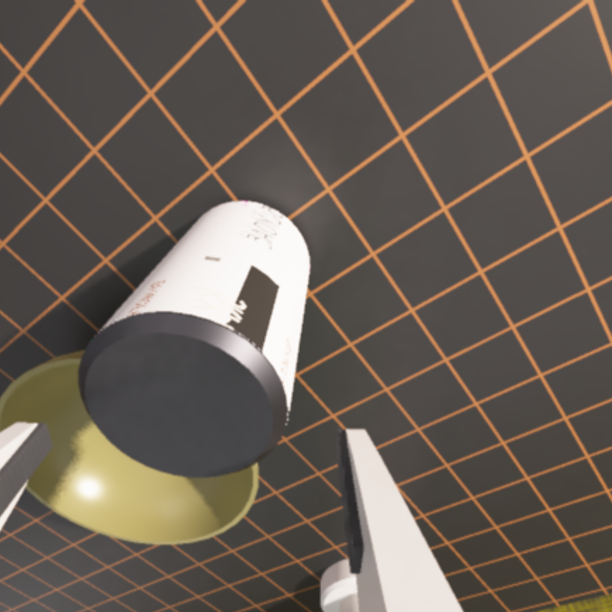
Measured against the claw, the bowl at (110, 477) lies left.
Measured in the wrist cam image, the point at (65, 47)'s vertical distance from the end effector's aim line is 4 inches up.
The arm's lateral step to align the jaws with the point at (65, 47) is 3 inches to the left.
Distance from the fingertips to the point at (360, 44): 7 inches.
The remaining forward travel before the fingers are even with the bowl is 5 inches.
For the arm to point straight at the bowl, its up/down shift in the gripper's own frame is 6 inches down.
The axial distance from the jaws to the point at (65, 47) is 5 inches.
